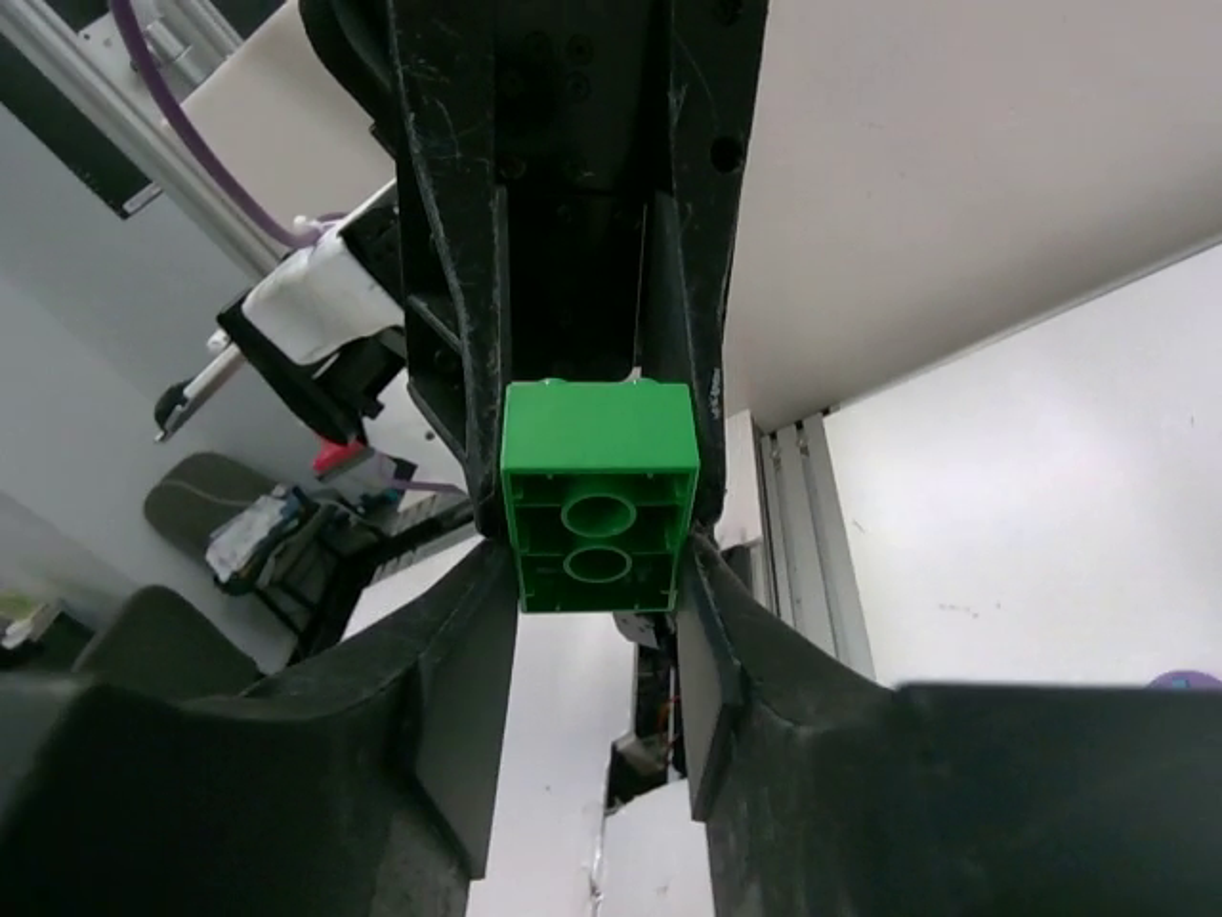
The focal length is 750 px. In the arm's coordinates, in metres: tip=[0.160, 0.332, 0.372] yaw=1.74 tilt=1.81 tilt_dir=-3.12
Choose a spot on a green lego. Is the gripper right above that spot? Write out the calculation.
Green lego: pixel (600, 457)
Going straight down, the gripper lands at: (598, 549)
Gap right in the image: about 0.018 m
Gap up in the image: about -0.014 m (as if seen from straight overhead; perspective puts the point's pixel above the landing spot)
Image right, in the arm's axes = (cos(yaw), sin(yaw)) = (cos(1.74), sin(1.74)) = (-0.168, 0.986)
Image up, in the arm's axes = (-sin(yaw), cos(yaw)) = (-0.986, -0.168)
Move = gap right * image right + gap up * image up = 0.018 * (-0.168, 0.986) + (-0.014) * (-0.986, -0.168) = (0.011, 0.020) m
New position = tip + move = (0.160, 0.332) + (0.011, 0.020) = (0.171, 0.352) m
Length of the move = sqrt(0.011^2 + 0.020^2) = 0.023 m
Lined up (within 0.02 m)? 0.023 >= 0.02, so no
